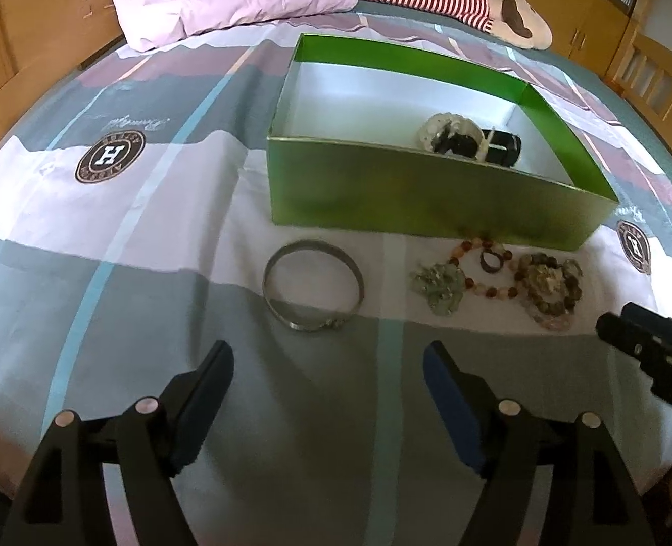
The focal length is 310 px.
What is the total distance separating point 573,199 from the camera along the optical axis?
17.0cm

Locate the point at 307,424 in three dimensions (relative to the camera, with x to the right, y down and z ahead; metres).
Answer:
(-0.014, 0.077, 0.145)

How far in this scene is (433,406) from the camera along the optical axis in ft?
0.51

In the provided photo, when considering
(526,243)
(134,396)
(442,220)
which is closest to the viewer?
(134,396)

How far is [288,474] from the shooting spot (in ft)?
0.43

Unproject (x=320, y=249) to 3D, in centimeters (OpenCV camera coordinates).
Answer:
(-1.0, -1.5, 19.9)

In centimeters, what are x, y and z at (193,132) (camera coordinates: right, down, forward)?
(-13.5, -13.3, 25.1)

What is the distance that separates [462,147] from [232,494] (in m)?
0.31

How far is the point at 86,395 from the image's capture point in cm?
12.9

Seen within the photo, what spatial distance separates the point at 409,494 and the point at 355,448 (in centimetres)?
4.0

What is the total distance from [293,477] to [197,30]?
2.108ft

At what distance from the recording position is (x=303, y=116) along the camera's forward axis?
27.5cm

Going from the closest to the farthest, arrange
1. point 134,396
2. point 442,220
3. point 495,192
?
1. point 134,396
2. point 495,192
3. point 442,220

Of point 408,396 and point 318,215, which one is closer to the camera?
point 408,396

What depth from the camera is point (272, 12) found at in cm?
43.6

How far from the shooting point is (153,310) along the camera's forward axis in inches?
6.42

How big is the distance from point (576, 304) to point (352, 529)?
23.1cm

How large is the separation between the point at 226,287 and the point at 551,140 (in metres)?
0.34

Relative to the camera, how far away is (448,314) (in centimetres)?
18.6

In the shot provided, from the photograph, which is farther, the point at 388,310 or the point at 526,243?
the point at 526,243

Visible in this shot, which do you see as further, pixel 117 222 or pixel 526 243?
pixel 526 243

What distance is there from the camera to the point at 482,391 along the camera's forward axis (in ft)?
0.26
